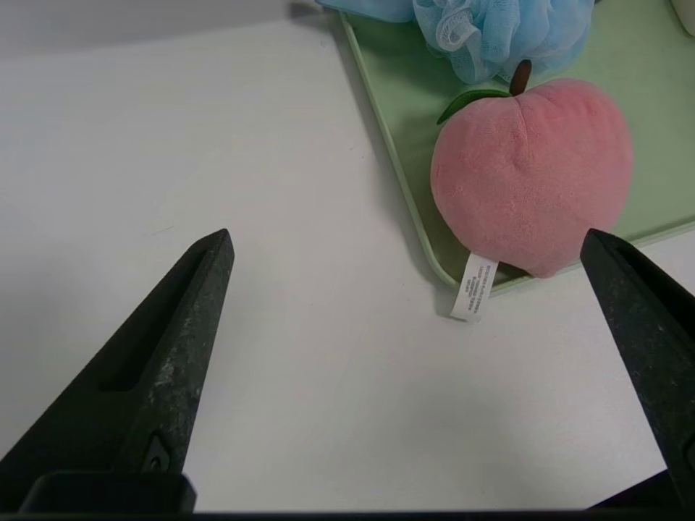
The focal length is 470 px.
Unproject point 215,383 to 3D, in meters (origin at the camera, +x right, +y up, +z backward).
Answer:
(-0.074, -0.070, -0.266)

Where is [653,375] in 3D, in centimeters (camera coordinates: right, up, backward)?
(6.0, -2.3, -8.9)

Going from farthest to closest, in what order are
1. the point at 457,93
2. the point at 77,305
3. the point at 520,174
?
the point at 457,93, the point at 77,305, the point at 520,174

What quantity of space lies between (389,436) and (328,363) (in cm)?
5.6

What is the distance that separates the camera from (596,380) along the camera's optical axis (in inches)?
11.73

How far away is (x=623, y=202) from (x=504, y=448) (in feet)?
0.527

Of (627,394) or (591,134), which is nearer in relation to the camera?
(591,134)

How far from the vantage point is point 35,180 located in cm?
27.9

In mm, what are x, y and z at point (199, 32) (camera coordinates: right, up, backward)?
(-100, 155, -317)

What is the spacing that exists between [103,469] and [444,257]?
0.256m

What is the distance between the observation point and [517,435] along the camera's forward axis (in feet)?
0.927

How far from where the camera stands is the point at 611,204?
9.76 inches

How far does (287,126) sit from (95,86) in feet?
0.398

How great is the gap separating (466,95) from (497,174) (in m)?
0.066

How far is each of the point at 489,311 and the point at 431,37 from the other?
17.9 centimetres

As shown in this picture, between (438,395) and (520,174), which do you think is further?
(438,395)

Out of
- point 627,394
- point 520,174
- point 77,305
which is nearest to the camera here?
point 520,174

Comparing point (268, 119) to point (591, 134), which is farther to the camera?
point (268, 119)

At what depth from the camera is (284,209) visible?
296mm

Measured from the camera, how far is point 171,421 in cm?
8.4

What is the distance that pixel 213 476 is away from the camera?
25.5cm

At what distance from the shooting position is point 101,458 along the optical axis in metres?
0.065

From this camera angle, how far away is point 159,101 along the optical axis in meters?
0.301
